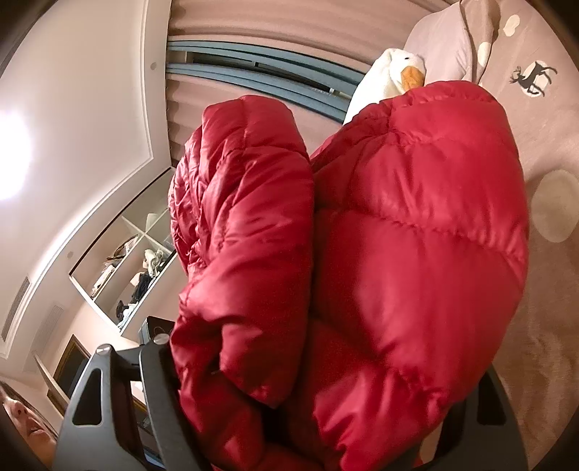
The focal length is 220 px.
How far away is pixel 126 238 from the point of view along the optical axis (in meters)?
1.718

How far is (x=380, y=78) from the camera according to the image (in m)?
0.585

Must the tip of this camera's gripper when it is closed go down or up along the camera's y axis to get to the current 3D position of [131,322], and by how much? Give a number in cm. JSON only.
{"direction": "down", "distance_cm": 59.4}

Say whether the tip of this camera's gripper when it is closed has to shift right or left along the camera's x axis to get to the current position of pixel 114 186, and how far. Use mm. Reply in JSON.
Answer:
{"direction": "left", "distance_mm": 1638}

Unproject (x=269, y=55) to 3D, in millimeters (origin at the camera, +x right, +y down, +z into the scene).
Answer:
(-131, -1153, 1062)

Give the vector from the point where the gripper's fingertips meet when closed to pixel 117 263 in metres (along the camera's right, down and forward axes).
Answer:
(-1.501, 0.189, 1.379)

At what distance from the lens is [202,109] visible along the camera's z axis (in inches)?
62.09

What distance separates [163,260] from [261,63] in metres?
1.708

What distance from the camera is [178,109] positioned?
165.9 cm

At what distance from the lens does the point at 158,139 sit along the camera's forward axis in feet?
5.949

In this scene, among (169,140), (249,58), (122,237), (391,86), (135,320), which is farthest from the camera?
(169,140)

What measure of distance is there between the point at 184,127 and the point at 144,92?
1.894 feet

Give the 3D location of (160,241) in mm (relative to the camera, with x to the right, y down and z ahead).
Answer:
(-1151, 40, 1748)

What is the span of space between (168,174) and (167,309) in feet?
4.969

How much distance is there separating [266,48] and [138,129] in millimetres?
1357

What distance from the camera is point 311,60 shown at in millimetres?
1012

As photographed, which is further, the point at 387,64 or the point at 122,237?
the point at 122,237

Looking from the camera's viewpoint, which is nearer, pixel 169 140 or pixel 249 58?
pixel 249 58

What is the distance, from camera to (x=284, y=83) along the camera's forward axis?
3.917 ft

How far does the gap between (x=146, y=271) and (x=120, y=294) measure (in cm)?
33.7

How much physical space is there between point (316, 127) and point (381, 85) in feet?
2.775

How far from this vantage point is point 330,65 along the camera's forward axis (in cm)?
100.1

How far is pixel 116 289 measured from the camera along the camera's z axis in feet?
4.698

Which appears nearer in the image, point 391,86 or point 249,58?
point 391,86

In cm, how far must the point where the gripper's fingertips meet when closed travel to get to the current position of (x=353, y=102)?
84.2

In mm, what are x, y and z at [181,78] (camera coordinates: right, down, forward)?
(-915, -1351, 1364)

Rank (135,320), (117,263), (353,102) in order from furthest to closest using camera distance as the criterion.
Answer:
(117,263)
(135,320)
(353,102)
